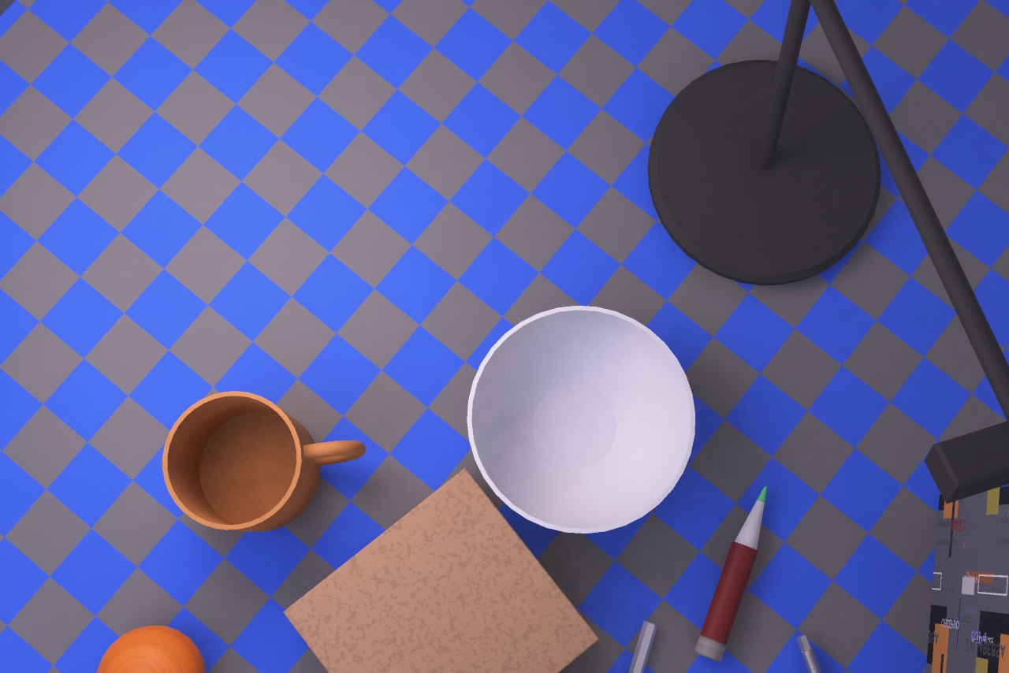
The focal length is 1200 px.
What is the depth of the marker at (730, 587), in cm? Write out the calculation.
Actual span ≈ 12.3 cm
Edge pixels: (707, 656), (765, 487)
Span in the image = √((765 − 707)² + (656 − 487)²) = 179 px
Depth = focal length × actual span ÷ span in the image = 1200 × 12.3 ÷ 179 = 82.5 cm
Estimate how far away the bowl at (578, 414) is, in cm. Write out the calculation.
Actual span ≈ 15.0 cm
Edge pixels: (530, 318), (632, 521)
Span in the image = √((632 − 530)² + (521 − 318)²) = 227 px
Depth = focal length × actual span ÷ span in the image = 1200 × 15.0 ÷ 227 = 79.3 cm
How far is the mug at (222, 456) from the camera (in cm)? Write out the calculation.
Actual span ≈ 10.8 cm
Edge pixels: (169, 432), (312, 497)
Span in the image = √((312 − 169)² + (497 − 432)²) = 157 px
Depth = focal length × actual span ÷ span in the image = 1200 × 10.8 ÷ 157 = 82.5 cm
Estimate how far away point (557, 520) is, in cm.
80.0
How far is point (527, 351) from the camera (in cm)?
83.6
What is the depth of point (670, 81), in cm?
90.1
